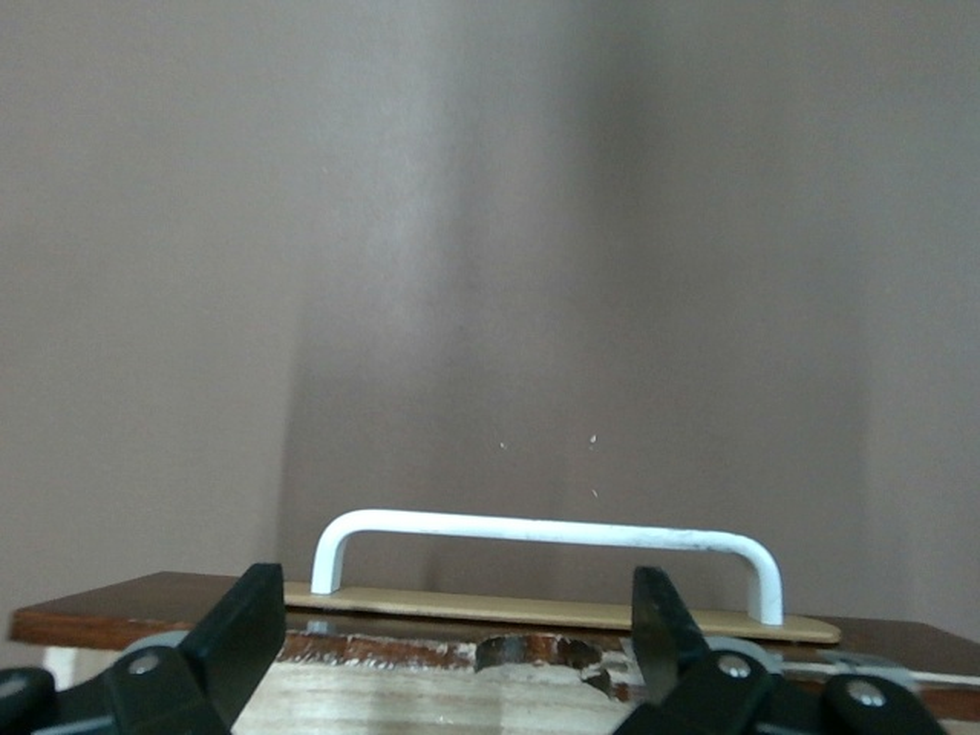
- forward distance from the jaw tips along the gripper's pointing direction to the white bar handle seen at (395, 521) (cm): 4.7
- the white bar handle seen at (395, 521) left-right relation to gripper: left
